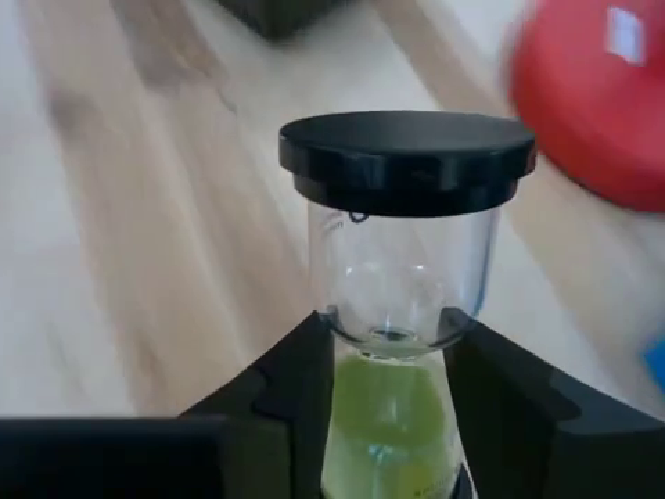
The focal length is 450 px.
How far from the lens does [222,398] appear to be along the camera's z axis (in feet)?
0.214

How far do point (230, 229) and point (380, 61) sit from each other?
121mm

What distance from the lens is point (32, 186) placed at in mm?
197

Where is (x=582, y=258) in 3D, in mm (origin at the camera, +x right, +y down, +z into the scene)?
(114, 4, 201)

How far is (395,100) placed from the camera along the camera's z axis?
0.228 metres

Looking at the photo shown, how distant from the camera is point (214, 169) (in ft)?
0.675

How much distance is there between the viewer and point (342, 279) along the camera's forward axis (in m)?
0.079

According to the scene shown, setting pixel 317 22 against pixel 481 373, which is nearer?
pixel 481 373

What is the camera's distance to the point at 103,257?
0.612 feet

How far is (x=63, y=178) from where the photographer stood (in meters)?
0.199

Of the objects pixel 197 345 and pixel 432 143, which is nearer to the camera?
pixel 432 143

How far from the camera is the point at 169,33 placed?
0.771 feet

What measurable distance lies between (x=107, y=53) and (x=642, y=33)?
268mm

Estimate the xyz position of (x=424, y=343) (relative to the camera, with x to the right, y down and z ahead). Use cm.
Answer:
(1.6, 1.7, 8.0)

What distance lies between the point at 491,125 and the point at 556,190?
0.496ft

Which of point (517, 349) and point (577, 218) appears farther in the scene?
point (577, 218)

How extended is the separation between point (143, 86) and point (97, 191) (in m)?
0.059

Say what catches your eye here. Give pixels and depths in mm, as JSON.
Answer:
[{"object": "small sand timer", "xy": [391, 264], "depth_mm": 76}, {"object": "waist", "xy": [387, 395], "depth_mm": 92}]
